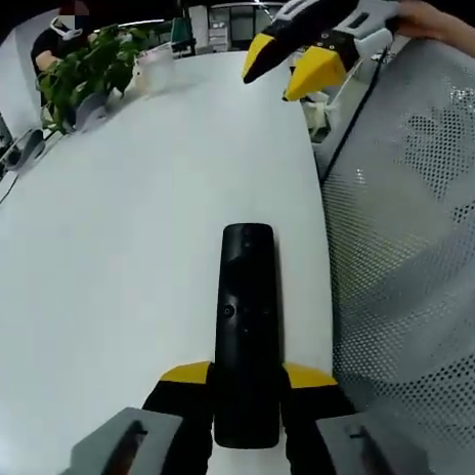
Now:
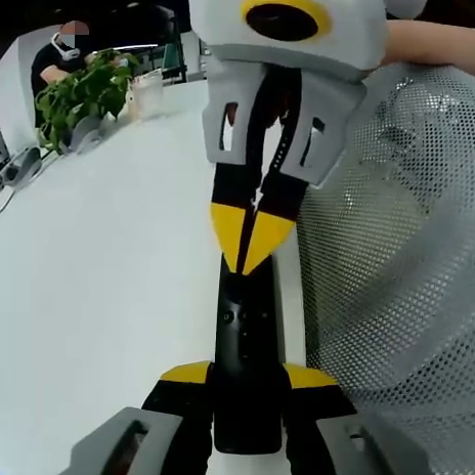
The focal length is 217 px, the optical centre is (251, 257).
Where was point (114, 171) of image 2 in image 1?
[121, 150]
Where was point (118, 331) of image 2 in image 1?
[132, 328]
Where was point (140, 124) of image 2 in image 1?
[149, 99]
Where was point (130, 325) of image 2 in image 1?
[144, 322]
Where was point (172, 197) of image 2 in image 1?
[185, 179]
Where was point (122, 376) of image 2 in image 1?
[138, 375]
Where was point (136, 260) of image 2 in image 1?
[148, 250]
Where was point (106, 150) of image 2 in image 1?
[113, 128]
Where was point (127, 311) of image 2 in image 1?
[140, 307]
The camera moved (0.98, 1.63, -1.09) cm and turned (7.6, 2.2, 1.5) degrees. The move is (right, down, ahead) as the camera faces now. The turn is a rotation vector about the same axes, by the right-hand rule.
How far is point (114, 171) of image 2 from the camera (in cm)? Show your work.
Match in image 1: (121, 150)
Lens distortion: too large to triangulate
Depth by eye ≈ 28.4 cm
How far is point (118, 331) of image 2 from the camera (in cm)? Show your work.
Match in image 1: (132, 328)
Lens distortion: too large to triangulate
Depth by eye ≈ 13.6 cm
